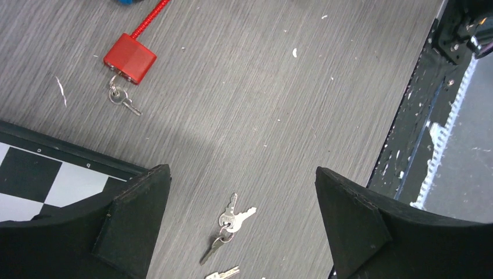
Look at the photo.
Query: what's the forward distance to the key at (123, 98) from the fingertips along the approach axis
Report lengths in m.
Result: 0.097
Query: remaining TCP advance to the small red padlock at (131, 57)? Report lengths in m.
Result: 0.112
Query: Side of the key at (123, 98) with respect to the end effector: left or right?
Result: left
